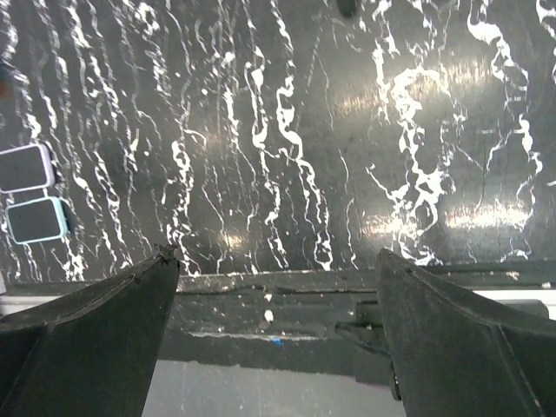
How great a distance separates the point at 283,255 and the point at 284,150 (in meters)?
0.139

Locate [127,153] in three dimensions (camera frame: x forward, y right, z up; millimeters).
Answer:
(526, -234, 91)

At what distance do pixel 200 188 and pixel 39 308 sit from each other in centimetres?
41.0

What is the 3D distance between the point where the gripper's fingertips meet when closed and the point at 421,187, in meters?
0.281

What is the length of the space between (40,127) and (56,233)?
0.620 feet

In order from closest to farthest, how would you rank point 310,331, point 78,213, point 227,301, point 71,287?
point 310,331
point 227,301
point 78,213
point 71,287

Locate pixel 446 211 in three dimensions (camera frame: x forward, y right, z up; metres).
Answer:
(0.370, 0.184, 0.000)

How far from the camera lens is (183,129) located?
0.478 m

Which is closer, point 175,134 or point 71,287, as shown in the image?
point 175,134

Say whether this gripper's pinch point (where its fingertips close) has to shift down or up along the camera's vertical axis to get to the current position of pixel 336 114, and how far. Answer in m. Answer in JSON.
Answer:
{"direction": "up", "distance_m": 0.133}

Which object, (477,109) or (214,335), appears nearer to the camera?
(477,109)

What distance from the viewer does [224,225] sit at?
48.3cm

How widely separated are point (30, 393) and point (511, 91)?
407 mm

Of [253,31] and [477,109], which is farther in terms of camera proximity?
[253,31]

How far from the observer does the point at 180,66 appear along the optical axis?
1.508 ft

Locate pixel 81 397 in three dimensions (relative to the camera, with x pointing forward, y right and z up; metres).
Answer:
(0.077, -0.045, -0.043)

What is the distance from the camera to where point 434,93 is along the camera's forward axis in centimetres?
35.2

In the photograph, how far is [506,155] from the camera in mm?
338

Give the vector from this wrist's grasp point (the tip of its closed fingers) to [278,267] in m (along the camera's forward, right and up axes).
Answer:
(0.315, 0.001, -0.055)

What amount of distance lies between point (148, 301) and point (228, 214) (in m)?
0.363

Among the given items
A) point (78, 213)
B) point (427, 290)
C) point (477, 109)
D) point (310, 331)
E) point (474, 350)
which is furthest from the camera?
point (78, 213)

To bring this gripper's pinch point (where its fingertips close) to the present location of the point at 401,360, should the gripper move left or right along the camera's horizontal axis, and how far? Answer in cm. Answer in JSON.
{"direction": "right", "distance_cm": 4.4}

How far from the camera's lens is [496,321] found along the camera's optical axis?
0.236ft

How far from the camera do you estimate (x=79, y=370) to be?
0.076 m

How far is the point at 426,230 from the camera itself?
382mm

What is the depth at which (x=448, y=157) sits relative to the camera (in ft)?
1.176

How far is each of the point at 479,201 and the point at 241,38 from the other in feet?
1.097
